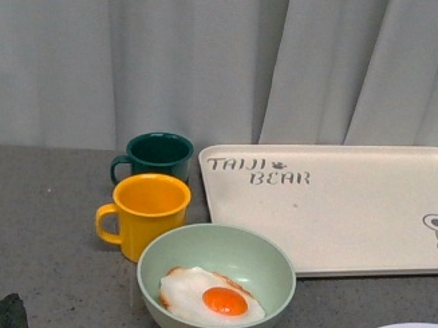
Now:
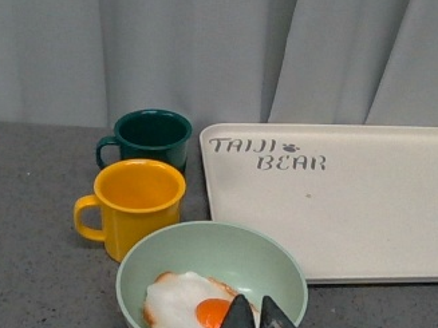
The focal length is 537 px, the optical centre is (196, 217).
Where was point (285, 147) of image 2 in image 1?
[274, 165]
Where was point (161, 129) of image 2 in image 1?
[167, 148]
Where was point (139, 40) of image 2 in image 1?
[145, 73]
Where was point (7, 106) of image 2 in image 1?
[26, 132]
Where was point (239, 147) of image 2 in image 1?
[233, 166]
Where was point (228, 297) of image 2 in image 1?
[229, 287]
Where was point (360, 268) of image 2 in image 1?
[341, 264]
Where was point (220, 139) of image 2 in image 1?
[216, 159]
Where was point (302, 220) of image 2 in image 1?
[290, 226]
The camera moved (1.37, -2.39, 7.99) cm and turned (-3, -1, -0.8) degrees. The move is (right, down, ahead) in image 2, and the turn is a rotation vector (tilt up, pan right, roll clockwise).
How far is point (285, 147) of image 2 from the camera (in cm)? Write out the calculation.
Match in image 1: (274, 165)
Lens distortion: small
Without the rotation = (274, 165) rotated by (3, 1, 0.8) degrees = (285, 137)
Parallax in y = 137 - 147 = -10 px
Pixels from centre = 137 - 217 = -80 px
Depth = (focal length * move down - pixels from centre * move ahead) / parallax = (537 * (-2.39) - (-80) * 7.99) / (-10) = (-1283.43 - (-639.2)) / (-10) = -644.23 / (-10) = 64.4 cm
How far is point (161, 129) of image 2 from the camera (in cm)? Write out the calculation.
Match in image 1: (167, 148)
Lens distortion: small
Without the rotation = (167, 148) rotated by (3, 1, 0.8) degrees = (177, 119)
Parallax in x = 177 - 161 = 16 px
Pixels from centre = 177 - 196 = -19 px
Depth = (focal length * move right - pixels from centre * move ahead) / parallax = (537 * 1.37 - (-19) * 7.99) / 16 = (735.69 - (-151.81)) / 16 = 887.5 / 16 = 55.5 cm
